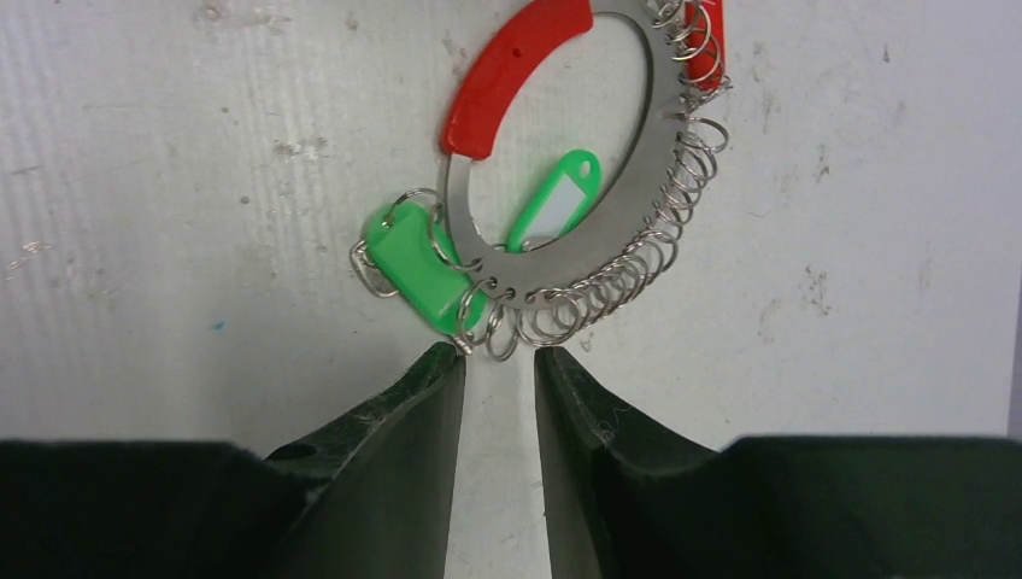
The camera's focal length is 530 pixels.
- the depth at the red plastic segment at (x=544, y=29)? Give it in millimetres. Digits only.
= 178
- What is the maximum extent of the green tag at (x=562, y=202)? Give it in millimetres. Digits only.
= 39
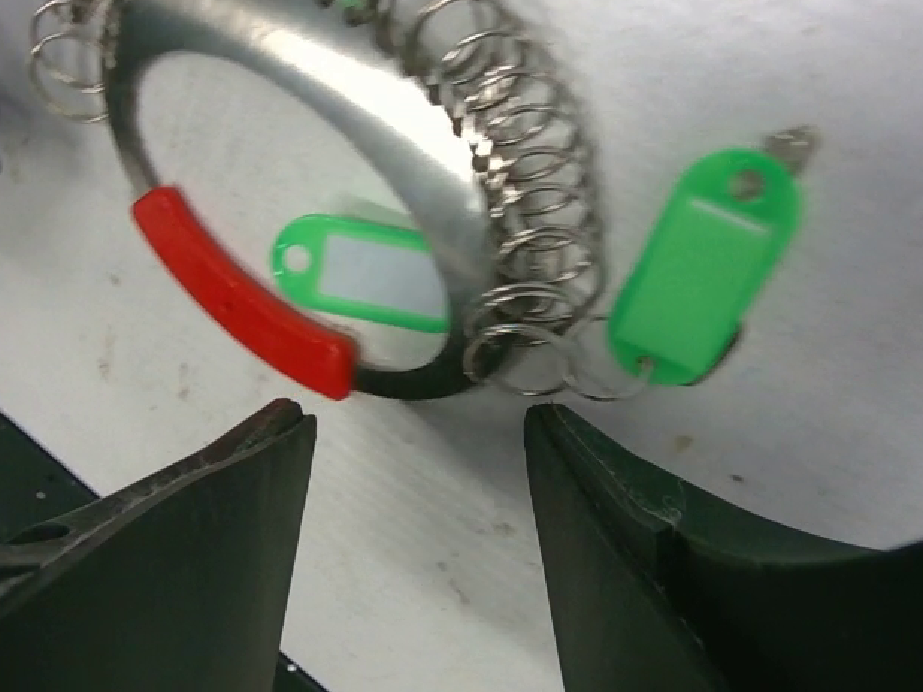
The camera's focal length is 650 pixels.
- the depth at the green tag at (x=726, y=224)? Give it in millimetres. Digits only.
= 117
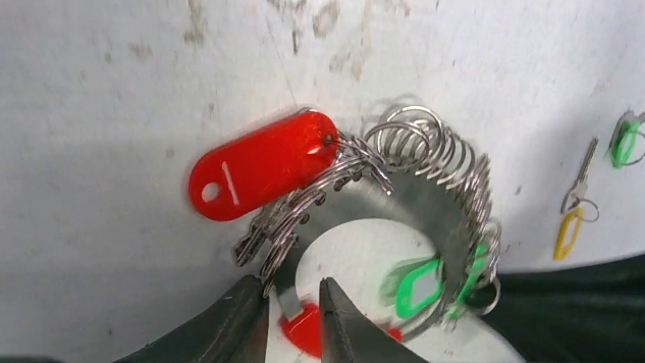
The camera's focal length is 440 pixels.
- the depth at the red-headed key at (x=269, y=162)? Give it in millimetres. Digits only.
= 127
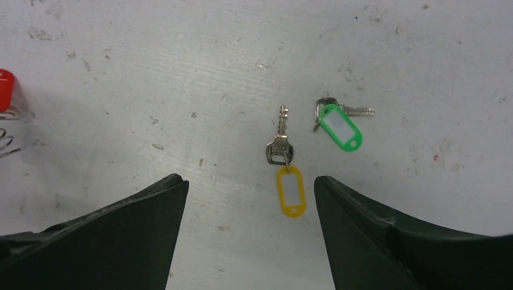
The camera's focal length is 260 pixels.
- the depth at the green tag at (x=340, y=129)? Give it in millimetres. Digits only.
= 230
